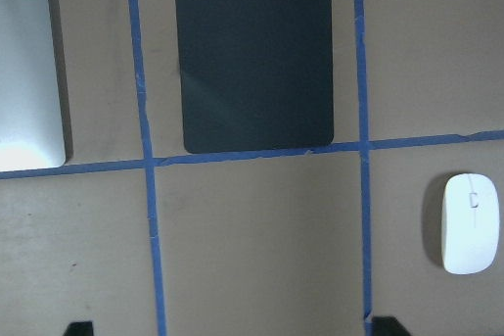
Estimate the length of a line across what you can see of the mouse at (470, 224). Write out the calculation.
Actual span ≈ 11.4 cm
Edge pixels: (470, 173), (470, 273)
Span in the image = 273 − 173 = 100 px
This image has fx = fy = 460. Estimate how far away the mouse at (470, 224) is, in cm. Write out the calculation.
Distance from the camera = focal length × actual span ÷ span in the image = 460 × 11.4 ÷ 100 = 52.4 cm
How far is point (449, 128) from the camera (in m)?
0.504
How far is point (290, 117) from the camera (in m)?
0.498
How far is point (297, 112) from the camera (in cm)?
49.7
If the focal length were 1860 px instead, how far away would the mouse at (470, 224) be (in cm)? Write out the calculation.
Distance from the camera = focal length × actual span ÷ span in the image = 1860 × 11.4 ÷ 100 = 212.0 cm
